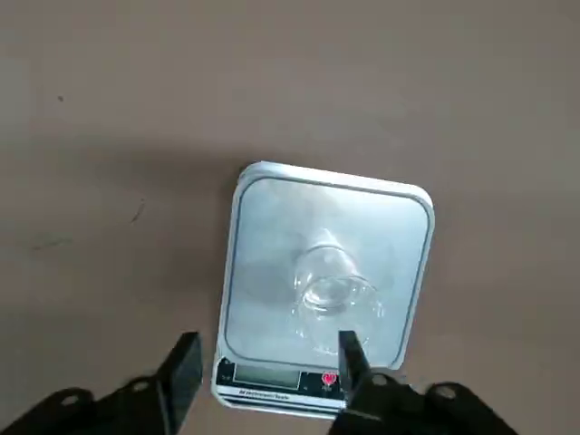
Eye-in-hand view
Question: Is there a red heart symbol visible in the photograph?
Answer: Yes, there is.

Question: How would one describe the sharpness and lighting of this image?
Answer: Slightly blurry, with dim, uneven lighting

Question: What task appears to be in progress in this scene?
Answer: Placing or weighing a clear container

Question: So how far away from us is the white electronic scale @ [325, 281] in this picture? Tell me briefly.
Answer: 10.1 in.

